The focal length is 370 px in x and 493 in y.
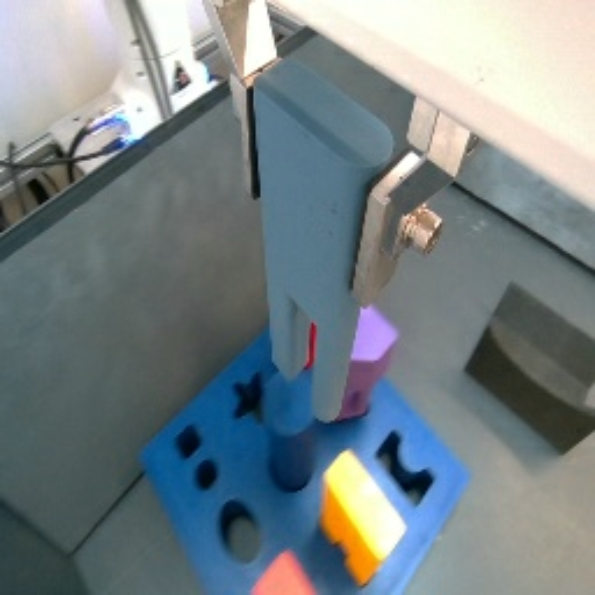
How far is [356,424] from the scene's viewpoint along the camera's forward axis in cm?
36.6

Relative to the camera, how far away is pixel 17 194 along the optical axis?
65.9 cm

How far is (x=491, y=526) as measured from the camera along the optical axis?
365mm

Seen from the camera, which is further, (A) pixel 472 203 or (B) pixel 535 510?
(A) pixel 472 203

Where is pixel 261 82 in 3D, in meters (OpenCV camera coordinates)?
(-0.010, -0.058, 0.129)

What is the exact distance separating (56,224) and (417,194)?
0.362 m

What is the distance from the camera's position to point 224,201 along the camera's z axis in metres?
0.440

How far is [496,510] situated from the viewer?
1.221 feet

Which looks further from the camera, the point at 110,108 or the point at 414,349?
the point at 110,108

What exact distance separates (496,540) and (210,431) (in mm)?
297

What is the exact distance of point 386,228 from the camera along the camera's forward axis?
4.57 inches

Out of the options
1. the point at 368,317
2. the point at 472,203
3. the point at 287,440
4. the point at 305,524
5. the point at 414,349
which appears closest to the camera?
the point at 287,440

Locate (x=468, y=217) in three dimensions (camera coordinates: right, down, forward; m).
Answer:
(0.279, -0.098, 0.569)

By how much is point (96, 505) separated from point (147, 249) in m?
0.205

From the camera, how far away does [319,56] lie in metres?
0.512

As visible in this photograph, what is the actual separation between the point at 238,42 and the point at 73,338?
318 mm

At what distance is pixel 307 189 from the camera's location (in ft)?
0.453

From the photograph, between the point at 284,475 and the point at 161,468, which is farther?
the point at 161,468

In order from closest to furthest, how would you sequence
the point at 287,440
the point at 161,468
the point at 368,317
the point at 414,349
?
1. the point at 287,440
2. the point at 368,317
3. the point at 161,468
4. the point at 414,349

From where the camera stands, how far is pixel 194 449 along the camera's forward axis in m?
0.394

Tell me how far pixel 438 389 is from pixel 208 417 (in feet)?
0.885

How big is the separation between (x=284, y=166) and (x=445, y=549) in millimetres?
348

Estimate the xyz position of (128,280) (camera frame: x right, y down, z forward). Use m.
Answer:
(-0.171, -0.016, 0.384)
